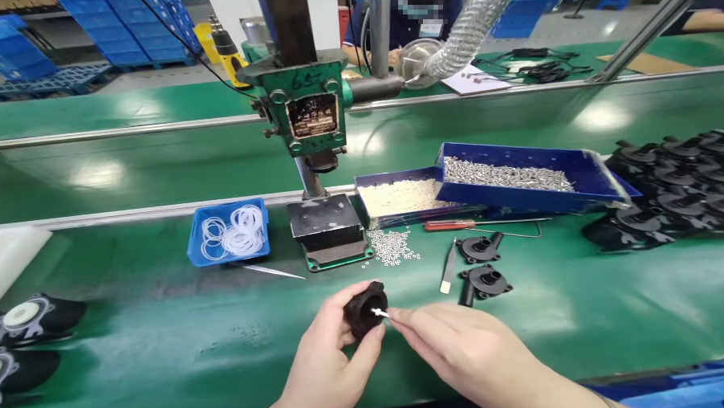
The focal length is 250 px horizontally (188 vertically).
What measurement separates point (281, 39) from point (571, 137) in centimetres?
143.8

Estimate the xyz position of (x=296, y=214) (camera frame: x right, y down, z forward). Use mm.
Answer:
(-94, 19, 354)

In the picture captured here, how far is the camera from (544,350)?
1.145ft

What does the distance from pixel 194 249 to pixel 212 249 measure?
4.1 cm

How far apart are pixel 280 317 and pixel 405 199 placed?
331mm

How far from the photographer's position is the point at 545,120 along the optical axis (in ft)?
3.213

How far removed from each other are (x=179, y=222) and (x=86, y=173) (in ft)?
2.143

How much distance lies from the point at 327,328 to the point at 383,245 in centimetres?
23.2

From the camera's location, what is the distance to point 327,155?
0.239 m

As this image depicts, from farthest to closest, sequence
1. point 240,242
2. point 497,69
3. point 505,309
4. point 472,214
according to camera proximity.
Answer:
point 497,69 → point 472,214 → point 240,242 → point 505,309

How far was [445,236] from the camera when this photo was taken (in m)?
0.459

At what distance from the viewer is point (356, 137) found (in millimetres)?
862

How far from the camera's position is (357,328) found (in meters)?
0.249

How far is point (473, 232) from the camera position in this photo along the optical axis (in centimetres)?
46.8

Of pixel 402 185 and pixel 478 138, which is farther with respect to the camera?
pixel 478 138

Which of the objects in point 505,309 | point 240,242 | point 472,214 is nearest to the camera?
point 505,309

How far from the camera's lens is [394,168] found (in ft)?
3.225

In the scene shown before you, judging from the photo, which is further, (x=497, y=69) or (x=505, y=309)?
(x=497, y=69)

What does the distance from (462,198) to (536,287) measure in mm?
195

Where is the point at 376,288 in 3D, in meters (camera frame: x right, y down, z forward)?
(0.014, 0.117, 0.272)

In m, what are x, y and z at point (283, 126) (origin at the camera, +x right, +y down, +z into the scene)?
(-0.061, -0.079, 0.186)

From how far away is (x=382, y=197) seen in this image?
50.2cm
